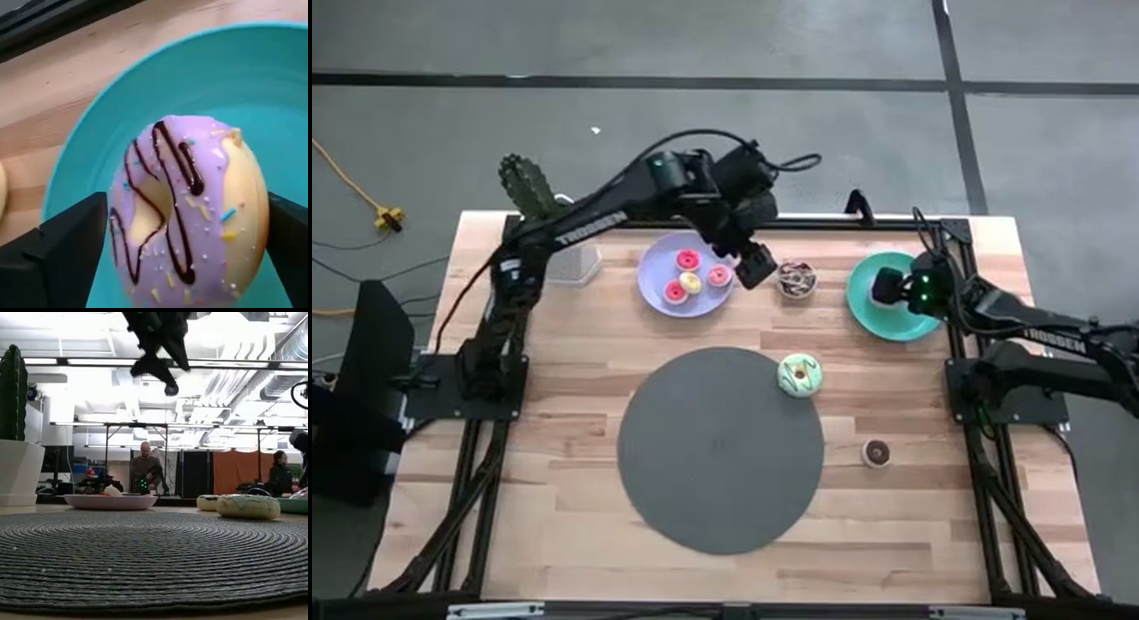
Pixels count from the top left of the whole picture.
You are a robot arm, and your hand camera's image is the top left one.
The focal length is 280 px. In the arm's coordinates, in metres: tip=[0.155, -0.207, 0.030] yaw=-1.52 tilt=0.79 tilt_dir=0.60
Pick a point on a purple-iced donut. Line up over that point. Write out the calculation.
Purple-iced donut: at (180, 205)
Where the gripper would land: (186, 202)
Error right in the picture ≈ 0.008 m (measured parallel to the ground, though from here the point appears left of the landing spot)
Error up in the picture ≈ -0.004 m
Picture right, in the arm's axes = (cos(yaw), sin(yaw)) = (cos(-1.52), sin(-1.52)) = (0.051, -0.999)
Picture up, in the arm's axes = (-sin(yaw), cos(yaw)) = (0.999, 0.051)
Move = error right × picture right + error up × picture up = 0.008 × (0.051, -0.999) + (-0.004) × (0.999, 0.051) = (-0.004, -0.008) m
Target = tip + move = (0.155, -0.207) + (-0.004, -0.008) = (0.151, -0.215) m
Distance to move = √((-0.004)² + (-0.008)²) = 0.009 m
Lined up before moving (within 0.02 m)? 0.009 < 0.02, so yes
